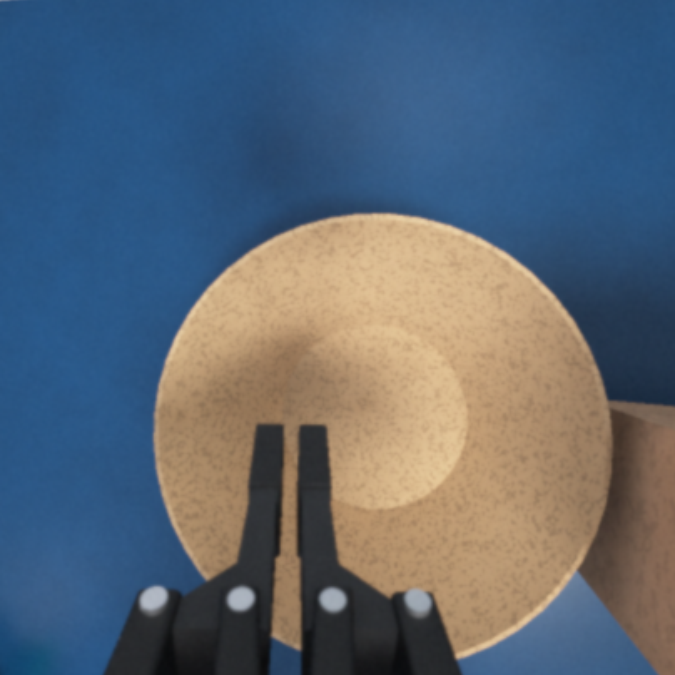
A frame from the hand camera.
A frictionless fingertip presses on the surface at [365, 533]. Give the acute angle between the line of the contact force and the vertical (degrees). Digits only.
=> 52
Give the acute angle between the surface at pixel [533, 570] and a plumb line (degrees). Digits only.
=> 33
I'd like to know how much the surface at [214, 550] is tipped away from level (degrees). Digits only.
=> 58
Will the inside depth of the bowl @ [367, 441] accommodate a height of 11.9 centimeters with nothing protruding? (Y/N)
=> N
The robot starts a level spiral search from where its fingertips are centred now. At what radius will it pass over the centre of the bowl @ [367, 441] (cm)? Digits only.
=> 2.0
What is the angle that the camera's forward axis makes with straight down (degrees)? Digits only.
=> 6
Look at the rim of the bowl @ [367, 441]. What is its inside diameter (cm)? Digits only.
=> 16.8
